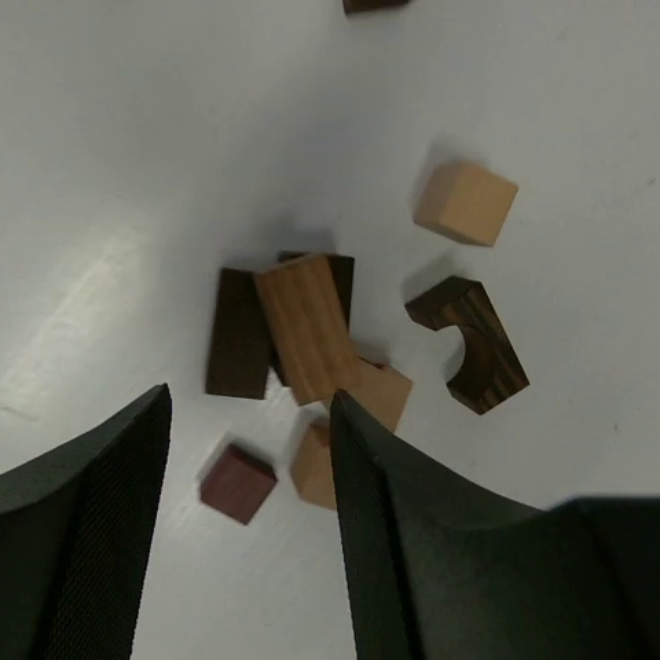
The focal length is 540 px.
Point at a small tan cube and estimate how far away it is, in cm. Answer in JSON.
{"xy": [465, 205], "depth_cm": 23.7}
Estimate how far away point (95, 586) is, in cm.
8.7
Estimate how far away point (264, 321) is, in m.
0.252
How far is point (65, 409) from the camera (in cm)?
26.2
